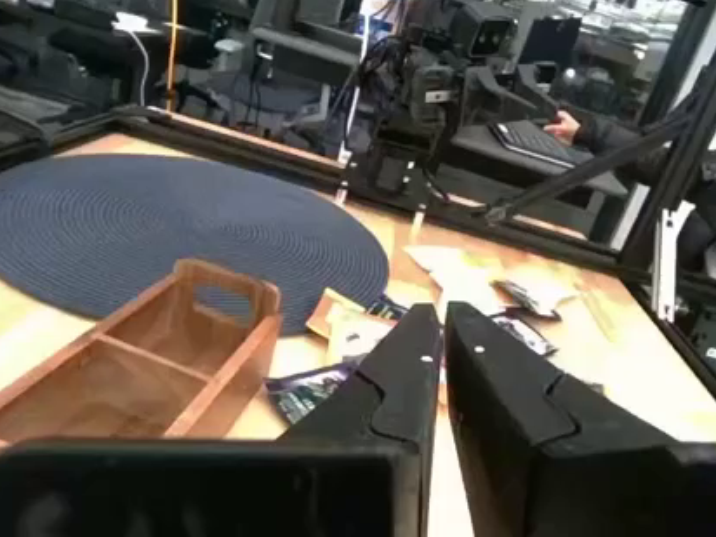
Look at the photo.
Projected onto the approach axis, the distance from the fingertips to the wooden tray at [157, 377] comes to 14.7 centimeters.
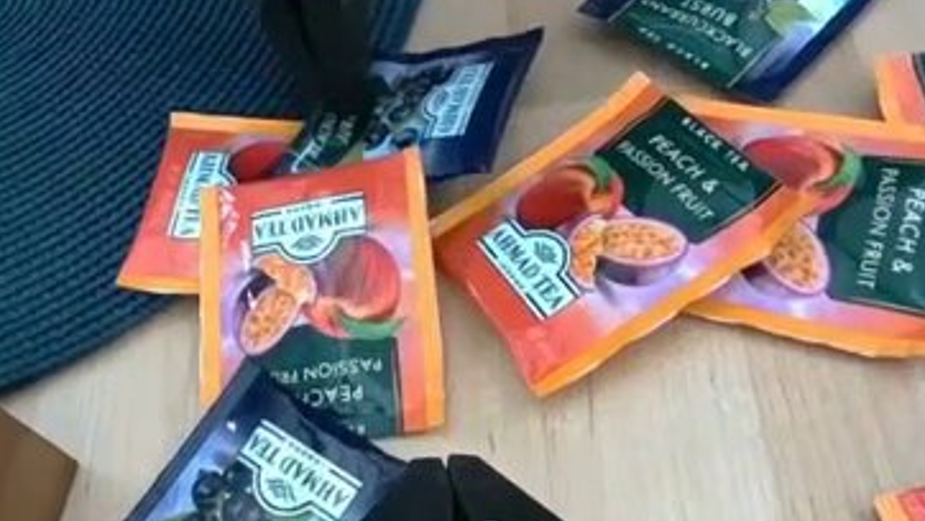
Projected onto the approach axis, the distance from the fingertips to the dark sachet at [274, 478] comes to 8.1 centimeters.
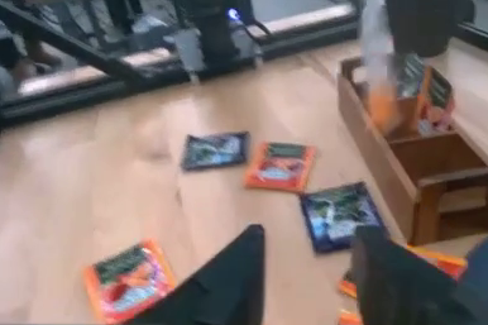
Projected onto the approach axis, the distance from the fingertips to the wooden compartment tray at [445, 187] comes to 18.6 centimeters.
